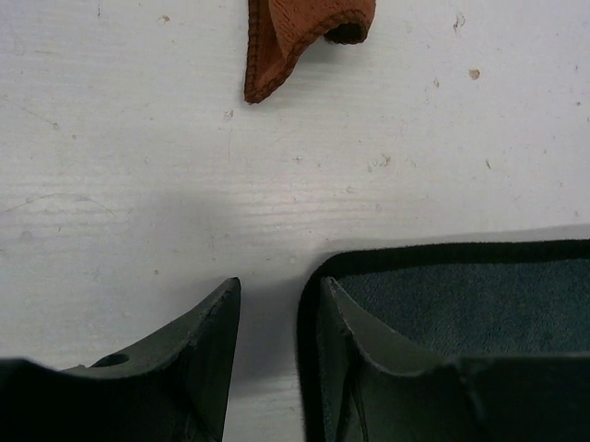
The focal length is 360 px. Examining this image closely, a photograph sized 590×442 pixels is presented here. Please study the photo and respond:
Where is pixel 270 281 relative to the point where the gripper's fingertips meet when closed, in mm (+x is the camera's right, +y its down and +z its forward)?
(-5, 0, 8)

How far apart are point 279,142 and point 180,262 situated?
2.61 inches

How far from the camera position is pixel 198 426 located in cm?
7.9

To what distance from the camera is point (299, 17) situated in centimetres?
12.9

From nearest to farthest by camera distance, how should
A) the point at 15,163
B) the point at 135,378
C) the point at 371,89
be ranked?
the point at 135,378 → the point at 15,163 → the point at 371,89

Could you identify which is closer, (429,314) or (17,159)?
(17,159)

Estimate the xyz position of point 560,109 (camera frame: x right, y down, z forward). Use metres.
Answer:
(0.146, -0.065, 0.200)

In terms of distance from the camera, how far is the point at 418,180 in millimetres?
175

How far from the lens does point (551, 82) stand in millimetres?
198

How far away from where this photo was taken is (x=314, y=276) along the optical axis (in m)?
0.161

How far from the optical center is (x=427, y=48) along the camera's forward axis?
0.177 metres

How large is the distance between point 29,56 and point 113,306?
0.326ft

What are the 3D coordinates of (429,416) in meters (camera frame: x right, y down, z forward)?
(0.014, 0.022, 0.040)

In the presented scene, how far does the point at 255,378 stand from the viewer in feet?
0.506

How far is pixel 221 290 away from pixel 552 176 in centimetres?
18.9

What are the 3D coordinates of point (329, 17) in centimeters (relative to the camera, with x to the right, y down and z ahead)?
(1.0, -7.3, 12.5)

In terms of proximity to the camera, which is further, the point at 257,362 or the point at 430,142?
the point at 430,142

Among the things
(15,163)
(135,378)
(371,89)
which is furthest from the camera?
(371,89)

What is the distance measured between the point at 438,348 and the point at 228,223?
0.391 ft

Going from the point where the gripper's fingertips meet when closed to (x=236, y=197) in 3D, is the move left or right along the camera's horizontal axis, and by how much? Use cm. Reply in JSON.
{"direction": "left", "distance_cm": 1.9}

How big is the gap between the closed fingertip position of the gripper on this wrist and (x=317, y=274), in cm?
2.0

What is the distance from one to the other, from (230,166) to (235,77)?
0.038m

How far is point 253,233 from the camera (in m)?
0.154

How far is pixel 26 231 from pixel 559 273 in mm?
255

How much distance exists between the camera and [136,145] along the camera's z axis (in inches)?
5.61

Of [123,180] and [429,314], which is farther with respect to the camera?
[429,314]

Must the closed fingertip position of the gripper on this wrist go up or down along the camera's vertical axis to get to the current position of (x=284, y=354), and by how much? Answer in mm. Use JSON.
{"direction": "down", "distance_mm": 33}
